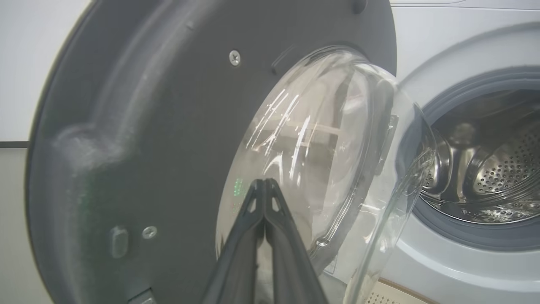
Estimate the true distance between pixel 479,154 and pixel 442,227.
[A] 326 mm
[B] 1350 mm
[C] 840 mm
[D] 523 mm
A
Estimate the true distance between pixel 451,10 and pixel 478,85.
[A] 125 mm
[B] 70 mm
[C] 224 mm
A
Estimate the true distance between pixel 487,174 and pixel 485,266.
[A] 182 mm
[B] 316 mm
B
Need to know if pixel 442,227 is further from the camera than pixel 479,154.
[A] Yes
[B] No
B
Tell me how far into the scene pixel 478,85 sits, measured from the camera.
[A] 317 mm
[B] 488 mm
A
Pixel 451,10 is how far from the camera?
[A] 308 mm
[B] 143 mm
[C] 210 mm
A
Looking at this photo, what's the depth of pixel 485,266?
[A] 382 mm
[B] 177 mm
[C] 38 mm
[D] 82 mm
A
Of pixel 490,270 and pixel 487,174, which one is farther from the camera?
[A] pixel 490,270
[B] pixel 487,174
B
